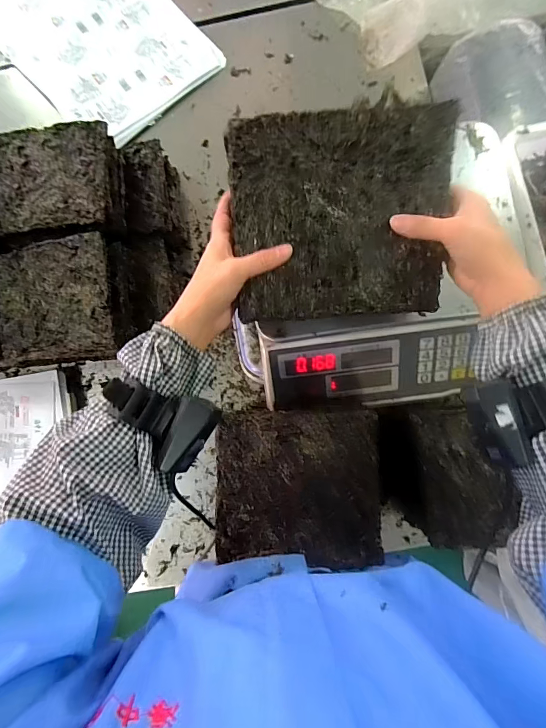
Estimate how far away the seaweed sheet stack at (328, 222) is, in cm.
35.5
